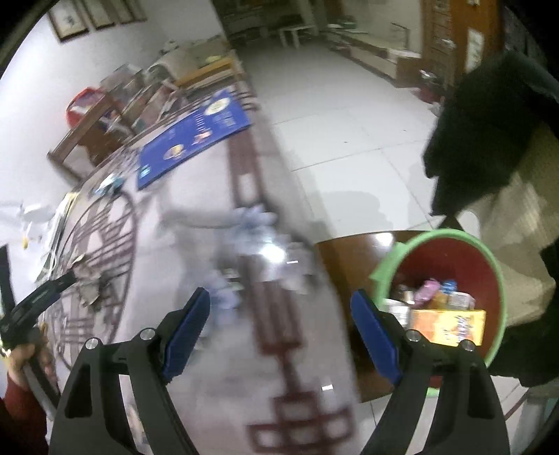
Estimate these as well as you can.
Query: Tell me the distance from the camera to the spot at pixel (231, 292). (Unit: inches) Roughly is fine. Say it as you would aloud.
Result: Nine inches.
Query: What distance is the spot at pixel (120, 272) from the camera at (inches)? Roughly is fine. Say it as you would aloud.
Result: Eleven inches.
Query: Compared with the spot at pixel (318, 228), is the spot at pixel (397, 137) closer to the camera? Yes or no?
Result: No.
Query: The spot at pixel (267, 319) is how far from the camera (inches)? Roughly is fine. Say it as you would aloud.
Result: Eight inches.
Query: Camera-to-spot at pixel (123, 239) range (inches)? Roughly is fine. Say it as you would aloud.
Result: Twelve inches.
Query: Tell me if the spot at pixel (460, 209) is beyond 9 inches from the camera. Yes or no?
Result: Yes.
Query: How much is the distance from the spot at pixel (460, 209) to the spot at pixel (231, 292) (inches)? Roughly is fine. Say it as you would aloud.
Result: Twenty-one inches.
